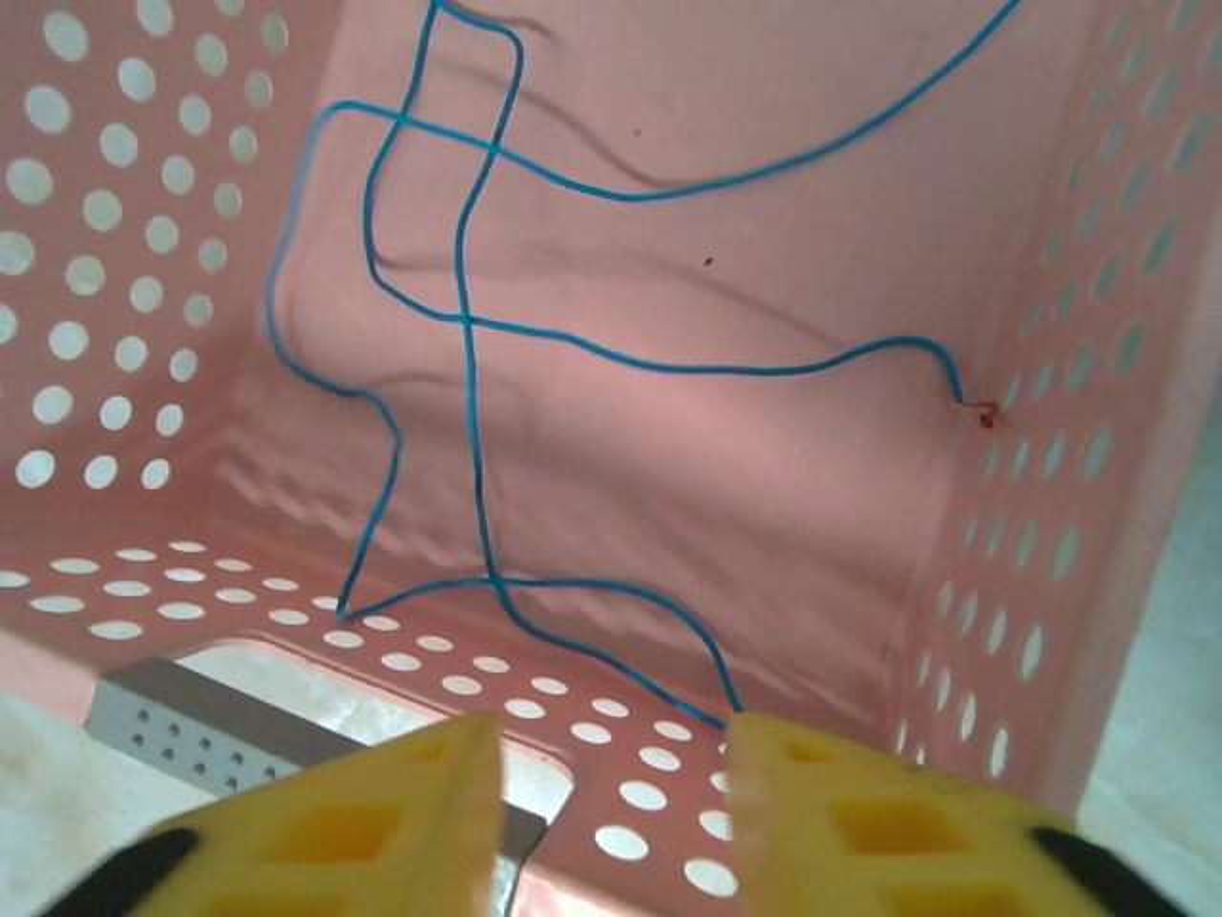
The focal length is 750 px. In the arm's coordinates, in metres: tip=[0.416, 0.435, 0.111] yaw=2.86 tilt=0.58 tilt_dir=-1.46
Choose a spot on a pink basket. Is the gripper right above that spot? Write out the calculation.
Pink basket: at (115, 287)
Spot straight below the gripper: (706, 641)
Offset right in the picture ≈ -0.130 m
Offset up in the picture ≈ 0.084 m
Picture right, in the arm's axes = (cos(yaw), sin(yaw)) = (cos(2.86), sin(2.86)) = (-0.961, 0.278)
Picture up, in the arm's axes = (-sin(yaw), cos(yaw)) = (-0.278, -0.961)
Move = offset right × picture right + offset up × picture up = -0.130 × (-0.961, 0.278) + 0.084 × (-0.278, -0.961) = (0.102, -0.117) m
New position = tip + move = (0.416, 0.435) + (0.102, -0.117) = (0.518, 0.318) m
Length of the move = √(0.102² + (-0.117)²) = 0.155 m
Lined up (within 0.02 m)? 0.155 ≥ 0.02, so no
